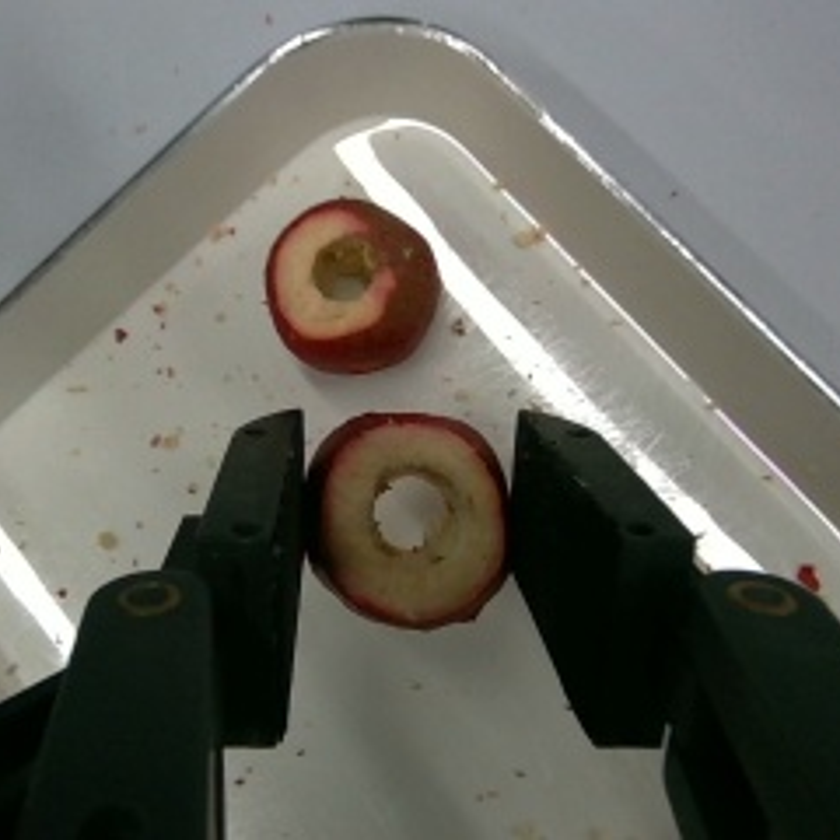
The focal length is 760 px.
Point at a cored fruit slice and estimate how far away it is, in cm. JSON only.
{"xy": [470, 526], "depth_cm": 8.3}
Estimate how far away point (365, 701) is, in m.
0.13
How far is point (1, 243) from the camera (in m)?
0.16
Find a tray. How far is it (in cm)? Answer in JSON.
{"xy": [131, 474], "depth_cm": 14.5}
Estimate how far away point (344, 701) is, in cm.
13.0
